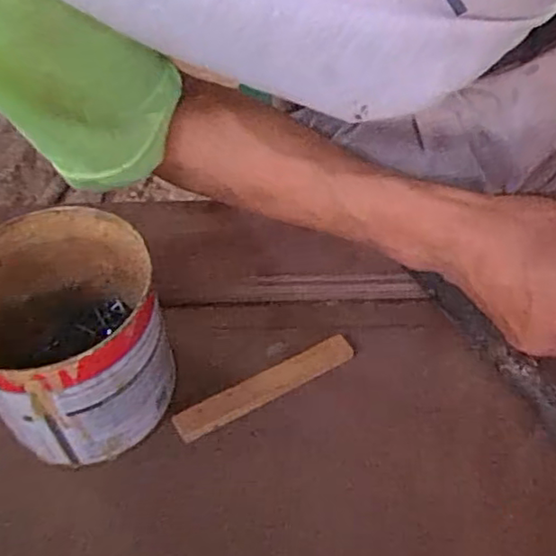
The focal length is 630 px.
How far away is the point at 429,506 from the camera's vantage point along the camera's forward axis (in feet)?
1.177

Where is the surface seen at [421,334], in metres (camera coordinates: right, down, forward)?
(0.092, 0.036, 0.404)

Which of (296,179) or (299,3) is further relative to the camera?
(296,179)

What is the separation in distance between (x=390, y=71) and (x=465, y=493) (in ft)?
0.777

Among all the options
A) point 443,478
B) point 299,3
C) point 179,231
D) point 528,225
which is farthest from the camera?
point 179,231

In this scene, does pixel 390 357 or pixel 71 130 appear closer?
pixel 71 130

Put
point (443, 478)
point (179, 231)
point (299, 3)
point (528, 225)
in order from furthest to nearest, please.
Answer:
point (179, 231) → point (443, 478) → point (528, 225) → point (299, 3)

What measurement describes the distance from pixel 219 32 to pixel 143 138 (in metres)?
0.109

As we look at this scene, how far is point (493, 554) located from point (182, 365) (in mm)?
208

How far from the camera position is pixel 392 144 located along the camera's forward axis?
413 millimetres

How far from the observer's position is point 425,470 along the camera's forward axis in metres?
0.369

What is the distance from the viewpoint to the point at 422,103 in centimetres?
34.6

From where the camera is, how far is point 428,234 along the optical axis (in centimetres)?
34.3

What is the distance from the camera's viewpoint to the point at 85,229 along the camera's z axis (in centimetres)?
36.2

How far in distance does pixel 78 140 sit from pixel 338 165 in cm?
14.7

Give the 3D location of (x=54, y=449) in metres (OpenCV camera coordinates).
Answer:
(-0.122, 0.093, 0.347)

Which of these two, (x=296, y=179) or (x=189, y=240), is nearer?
(x=296, y=179)

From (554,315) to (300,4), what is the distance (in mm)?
197

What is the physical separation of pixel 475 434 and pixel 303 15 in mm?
254

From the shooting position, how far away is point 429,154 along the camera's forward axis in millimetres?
414

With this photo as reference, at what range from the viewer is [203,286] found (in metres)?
0.425

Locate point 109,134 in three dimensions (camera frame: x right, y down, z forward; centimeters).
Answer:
(-9.4, -8.1, 34.9)

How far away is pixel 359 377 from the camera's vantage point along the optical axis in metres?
0.396
